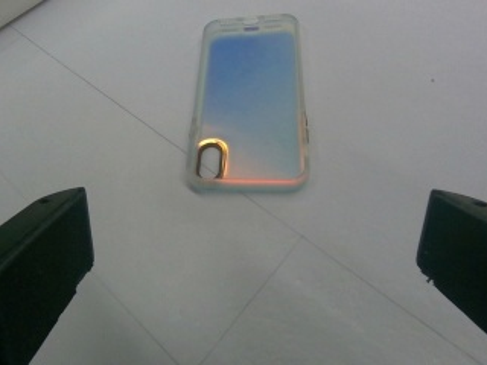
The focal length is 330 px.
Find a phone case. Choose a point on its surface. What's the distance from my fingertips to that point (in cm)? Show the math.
Where the fingertips would meet: at (249, 201), depth ≈ 11.2 cm
Phone case: at (248, 133), depth ≈ 22.2 cm
Forward = object depth - fingertip depth = 22.2 - 11.2 = 11.0 cm
Right of the fingertips ≈ 0.8 cm
Down from the fingertips ≈ -3.9 cm
Total distance = √(forward² + right² + down²) = √(11.0² + 0.8² + (-3.9)²) = 11.7 cm
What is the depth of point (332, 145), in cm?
21.0
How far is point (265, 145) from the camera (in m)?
0.216
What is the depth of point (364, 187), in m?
0.195
